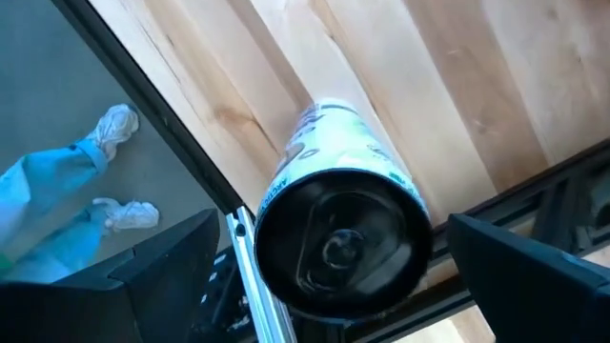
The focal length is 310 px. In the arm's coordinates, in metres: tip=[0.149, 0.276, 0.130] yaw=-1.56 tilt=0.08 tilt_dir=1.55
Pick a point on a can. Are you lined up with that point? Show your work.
Can: at (344, 238)
Where the gripper would land: (340, 225)
Gap right in the picture ≈ 0.001 m
Gap up in the picture ≈ 0.003 m
Picture right, in the arm's axes = (cos(yaw), sin(yaw)) = (cos(-1.56), sin(-1.56)) = (0.011, -1.000)
Picture up, in the arm's axes = (-sin(yaw), cos(yaw)) = (1.000, 0.011)
Move = gap right · picture right + gap up · picture up = 0.001 · (0.011, -1.000) + 0.003 · (1.000, 0.011) = (0.003, -0.001) m
Goal = tip + move = (0.149, 0.276) + (0.003, -0.001) = (0.152, 0.275) m
Distance to move = √(0.003² + (-0.001)²) = 0.003 m
Lined up (within 0.02 m)? 0.003 < 0.02, so yes
